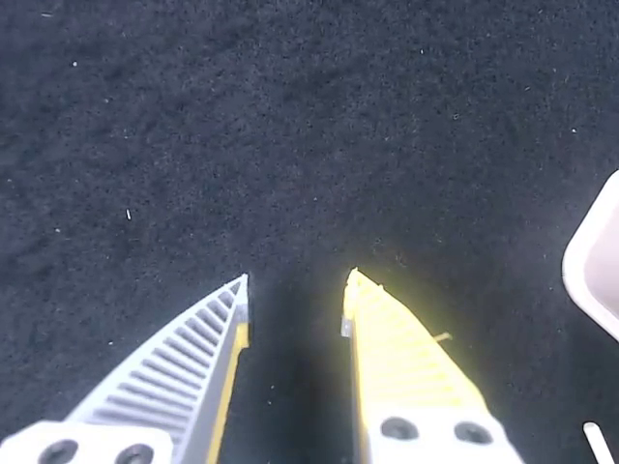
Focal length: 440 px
Query: How far is point (207, 325) from where the picture was taken in inches? Reply in plain English.
Result: It's 4.1 inches away.
Query: How far back from the lens is point (96, 373) in inches? Reply in plain English.
Result: Its depth is about 5.6 inches.
Query: Along the viewing direction, how far away is point (243, 425) in inches? Reply in plain English.
Result: About 5.9 inches from the camera.
